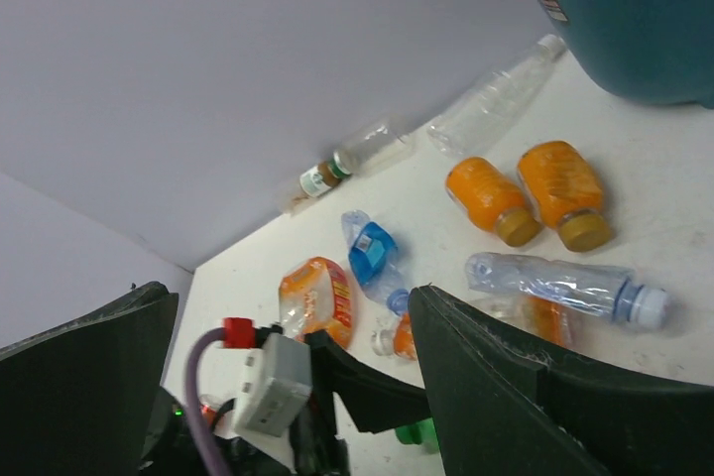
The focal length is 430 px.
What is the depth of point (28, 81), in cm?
75.2
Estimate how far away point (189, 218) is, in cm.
99.8
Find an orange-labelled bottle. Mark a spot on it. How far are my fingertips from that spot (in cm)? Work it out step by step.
Where the fingertips would meet: at (290, 290), depth ≈ 14.9 cm
Orange-labelled bottle: at (482, 188), depth ≈ 49.5 cm
Ahead = object depth - fingertip depth = 49.5 - 14.9 = 34.6 cm
Right of the fingertips ≈ 21.4 cm
Down from the fingertips ≈ -7.4 cm
Total distance = √(ahead² + right² + down²) = √(34.6² + 21.4² + (-7.4)²) = 41.4 cm
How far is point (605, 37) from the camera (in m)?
0.386
